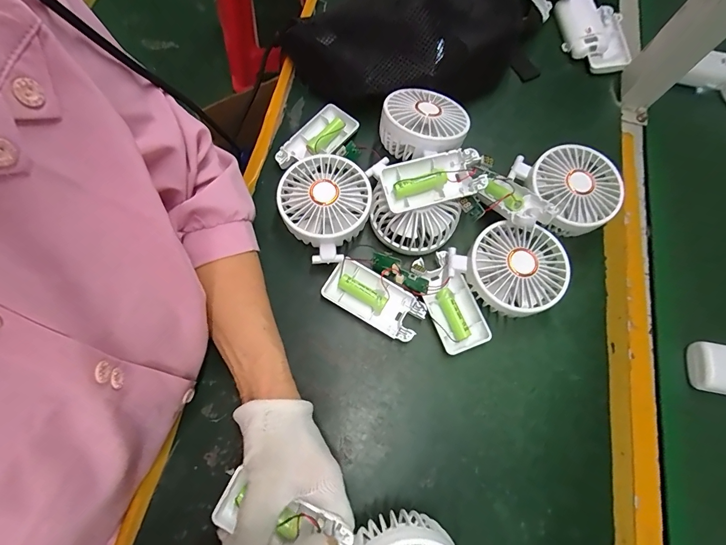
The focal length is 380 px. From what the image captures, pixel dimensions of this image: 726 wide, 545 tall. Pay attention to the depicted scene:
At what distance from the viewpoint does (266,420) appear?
0.863ft

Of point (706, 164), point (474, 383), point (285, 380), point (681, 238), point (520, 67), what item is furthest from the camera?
point (681, 238)

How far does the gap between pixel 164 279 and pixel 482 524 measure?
311 mm

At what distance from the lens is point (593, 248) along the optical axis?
39.1cm

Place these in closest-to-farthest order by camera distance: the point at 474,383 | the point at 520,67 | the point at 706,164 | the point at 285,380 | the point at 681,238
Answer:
1. the point at 285,380
2. the point at 474,383
3. the point at 520,67
4. the point at 706,164
5. the point at 681,238

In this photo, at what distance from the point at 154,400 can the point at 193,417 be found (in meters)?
0.065

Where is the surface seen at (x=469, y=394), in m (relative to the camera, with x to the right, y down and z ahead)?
(0.096, 0.110, 0.340)

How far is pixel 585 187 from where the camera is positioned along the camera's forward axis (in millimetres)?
361

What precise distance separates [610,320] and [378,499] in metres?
0.277

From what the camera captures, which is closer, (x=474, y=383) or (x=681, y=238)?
(x=474, y=383)

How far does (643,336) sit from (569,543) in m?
0.199

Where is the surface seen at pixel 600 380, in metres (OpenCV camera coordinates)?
(0.222, 0.101, 0.352)

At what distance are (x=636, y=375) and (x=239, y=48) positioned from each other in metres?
1.200

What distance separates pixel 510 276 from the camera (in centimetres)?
34.0

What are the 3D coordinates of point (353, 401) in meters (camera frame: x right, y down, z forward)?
(-0.009, 0.115, 0.336)

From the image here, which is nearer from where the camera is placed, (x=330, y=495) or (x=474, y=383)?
(x=330, y=495)

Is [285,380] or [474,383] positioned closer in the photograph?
[285,380]

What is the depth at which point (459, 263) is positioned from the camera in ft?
1.164

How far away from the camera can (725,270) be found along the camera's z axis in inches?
25.64

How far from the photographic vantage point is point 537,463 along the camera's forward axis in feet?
1.074

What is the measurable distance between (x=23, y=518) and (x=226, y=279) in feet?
0.586

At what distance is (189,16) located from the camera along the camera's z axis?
1464 millimetres

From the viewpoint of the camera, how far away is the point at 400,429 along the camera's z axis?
33.0 centimetres
